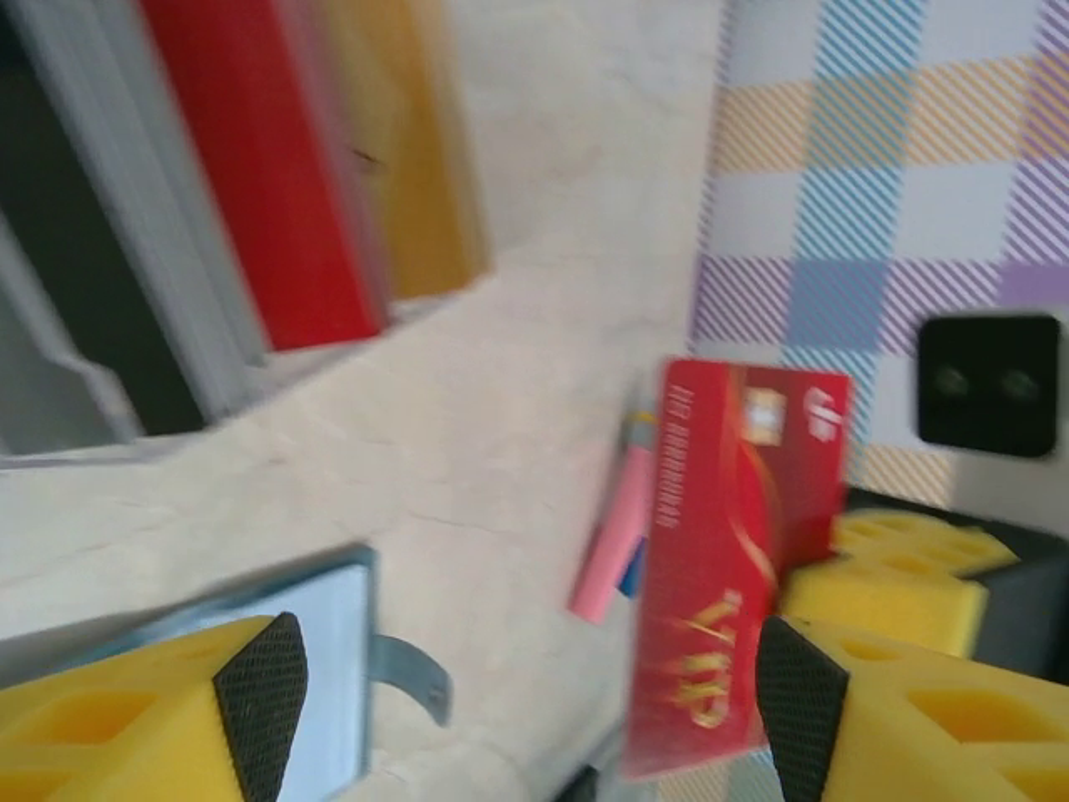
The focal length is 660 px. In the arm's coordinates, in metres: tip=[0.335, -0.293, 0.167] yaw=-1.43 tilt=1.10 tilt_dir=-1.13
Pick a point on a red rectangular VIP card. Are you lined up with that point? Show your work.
Red rectangular VIP card: pixel (744, 552)
Where the gripper would land if lowered straight down: (7, 496)
Offset right in the image ≈ 0.057 m
Offset up in the image ≈ -0.004 m
Image right, in the arm's axes = (cos(yaw), sin(yaw)) = (cos(-1.43), sin(-1.43)) = (0.140, -0.990)
Image up, in the arm's axes = (-sin(yaw), cos(yaw)) = (0.990, 0.140)
Move = offset right × image right + offset up × image up = 0.057 × (0.140, -0.990) + (-0.004) × (0.990, 0.140) = (0.004, -0.057) m
Target = tip + move = (0.335, -0.293) + (0.004, -0.057) = (0.339, -0.350) m
Distance to move = √(0.004² + (-0.057)²) = 0.057 m
Lined up (within 0.02 m)? 0.057 ≥ 0.02, so no
